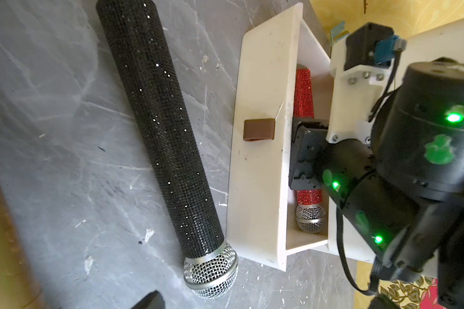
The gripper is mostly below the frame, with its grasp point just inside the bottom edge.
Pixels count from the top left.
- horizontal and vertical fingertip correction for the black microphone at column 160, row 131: 3 inches to the left, then 2 inches up
